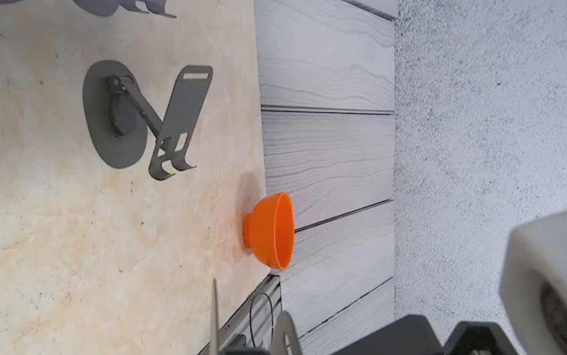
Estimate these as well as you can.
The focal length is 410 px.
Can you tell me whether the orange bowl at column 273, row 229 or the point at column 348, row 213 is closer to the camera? the orange bowl at column 273, row 229
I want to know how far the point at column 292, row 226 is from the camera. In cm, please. approx. 68.0 cm
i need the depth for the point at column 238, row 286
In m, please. approx. 0.610 m
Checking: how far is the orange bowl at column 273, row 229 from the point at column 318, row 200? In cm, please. approx. 17.7 cm
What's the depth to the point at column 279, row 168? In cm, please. approx. 76.0 cm
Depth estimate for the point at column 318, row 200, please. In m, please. approx. 0.758 m
